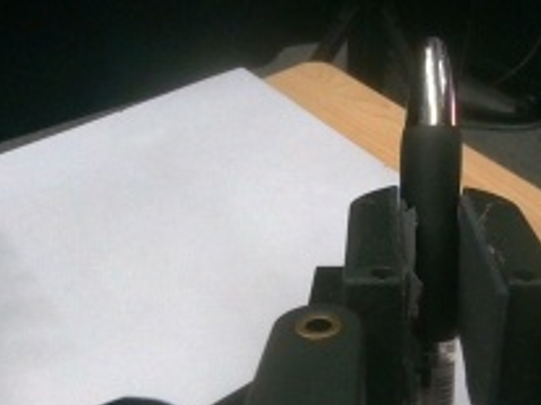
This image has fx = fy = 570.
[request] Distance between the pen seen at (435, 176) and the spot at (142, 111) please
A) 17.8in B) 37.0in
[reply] A)
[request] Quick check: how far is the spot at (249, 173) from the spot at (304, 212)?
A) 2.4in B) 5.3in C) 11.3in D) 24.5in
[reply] A)
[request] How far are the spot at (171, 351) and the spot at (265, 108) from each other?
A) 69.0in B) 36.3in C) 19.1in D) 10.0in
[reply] D)
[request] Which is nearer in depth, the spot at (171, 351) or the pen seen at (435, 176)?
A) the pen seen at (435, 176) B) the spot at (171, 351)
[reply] A)
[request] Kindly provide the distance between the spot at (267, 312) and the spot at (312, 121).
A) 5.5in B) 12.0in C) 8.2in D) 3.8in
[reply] C)
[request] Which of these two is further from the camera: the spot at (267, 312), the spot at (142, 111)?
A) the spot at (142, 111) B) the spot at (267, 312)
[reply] A)
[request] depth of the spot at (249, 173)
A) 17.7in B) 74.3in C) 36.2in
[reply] A)
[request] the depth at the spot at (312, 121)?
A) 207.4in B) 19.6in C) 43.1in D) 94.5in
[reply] B)
